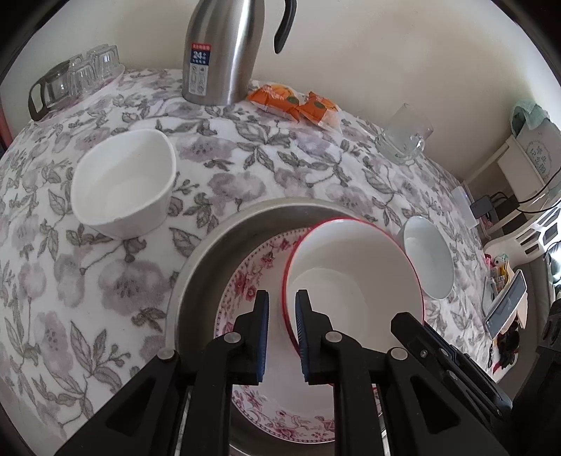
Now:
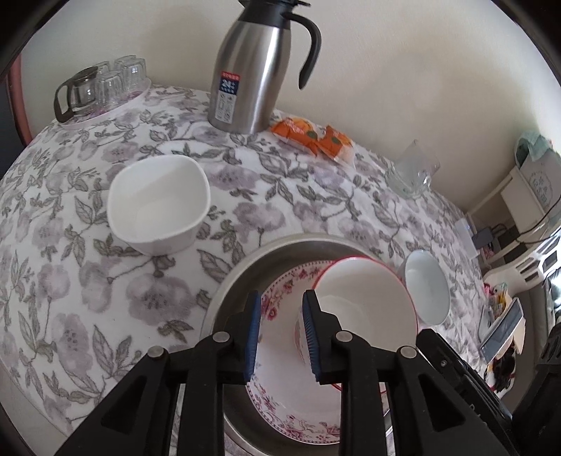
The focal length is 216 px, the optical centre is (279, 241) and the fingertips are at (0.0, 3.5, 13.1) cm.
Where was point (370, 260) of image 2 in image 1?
[361, 223]
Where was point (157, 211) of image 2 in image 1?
[124, 191]
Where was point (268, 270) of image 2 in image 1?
[244, 243]
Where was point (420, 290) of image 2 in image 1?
[421, 259]
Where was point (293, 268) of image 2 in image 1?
[272, 238]
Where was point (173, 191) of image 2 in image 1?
[140, 167]
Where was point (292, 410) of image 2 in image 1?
[282, 405]
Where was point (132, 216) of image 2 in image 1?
[99, 199]
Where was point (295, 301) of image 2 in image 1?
[276, 275]
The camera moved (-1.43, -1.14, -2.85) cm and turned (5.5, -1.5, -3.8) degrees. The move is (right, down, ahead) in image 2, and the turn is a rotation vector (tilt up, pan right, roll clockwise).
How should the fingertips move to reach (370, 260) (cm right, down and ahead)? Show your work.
In image 1: (361, 223)
Lens distortion: too large to triangulate
Estimated depth ≈ 17.2 cm
Right of the camera ≈ 7.7 cm
Down from the camera ≈ 1.6 cm
Offset = (right, down, depth) − fingertips = (7.7, 1.6, 17.2) − (0.0, 3.5, 13.1) = (7.7, -1.9, 4.1) cm
Between the fingers? no
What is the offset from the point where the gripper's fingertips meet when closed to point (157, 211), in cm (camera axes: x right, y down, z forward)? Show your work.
In image 1: (124, 191)
Lens distortion: too large to triangulate
Estimated depth ≈ 23.9 cm
Right of the camera ≈ -15.5 cm
Down from the camera ≈ -3.8 cm
Offset = (right, down, depth) − fingertips = (-15.5, -3.8, 23.9) − (0.0, 3.5, 13.1) = (-15.5, -7.3, 10.8) cm
Between the fingers? no
